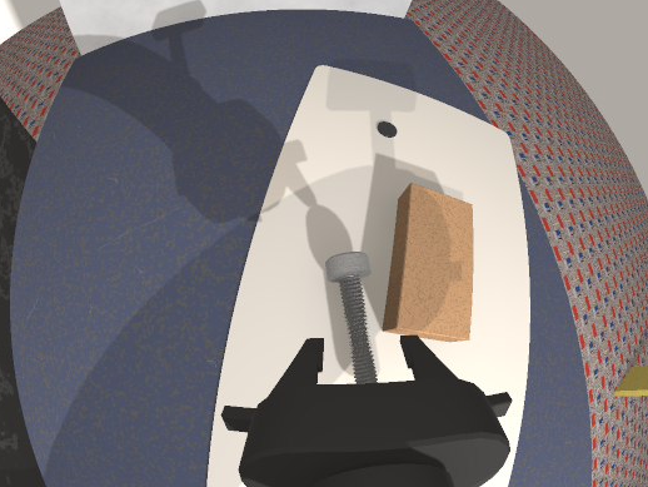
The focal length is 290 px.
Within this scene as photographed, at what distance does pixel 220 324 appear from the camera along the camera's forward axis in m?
0.19

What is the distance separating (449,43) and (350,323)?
2655 millimetres

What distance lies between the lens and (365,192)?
240 mm

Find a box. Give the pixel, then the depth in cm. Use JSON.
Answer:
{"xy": [430, 267], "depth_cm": 19.3}

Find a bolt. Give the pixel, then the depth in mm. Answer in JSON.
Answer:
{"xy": [353, 301], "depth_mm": 184}

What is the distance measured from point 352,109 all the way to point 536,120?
2329 mm

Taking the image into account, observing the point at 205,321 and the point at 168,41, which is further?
the point at 168,41

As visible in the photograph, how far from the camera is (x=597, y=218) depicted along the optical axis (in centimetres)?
147.3

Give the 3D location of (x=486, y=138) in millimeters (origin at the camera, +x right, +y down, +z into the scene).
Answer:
(195, -134, 300)

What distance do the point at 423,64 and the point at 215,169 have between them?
31.9 centimetres

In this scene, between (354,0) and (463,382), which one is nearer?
(463,382)

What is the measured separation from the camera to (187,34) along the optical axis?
303mm

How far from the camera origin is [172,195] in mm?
216

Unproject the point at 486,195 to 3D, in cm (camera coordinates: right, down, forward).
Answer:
(16.7, -5.2, 26.4)

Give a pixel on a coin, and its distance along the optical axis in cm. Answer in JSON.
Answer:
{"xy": [387, 129], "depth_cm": 26.9}

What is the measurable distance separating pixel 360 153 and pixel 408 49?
9.62 inches

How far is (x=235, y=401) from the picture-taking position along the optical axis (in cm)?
16.9

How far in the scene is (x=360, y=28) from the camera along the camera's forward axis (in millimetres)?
354

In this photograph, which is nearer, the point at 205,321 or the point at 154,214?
the point at 205,321

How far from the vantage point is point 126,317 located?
6.98 inches
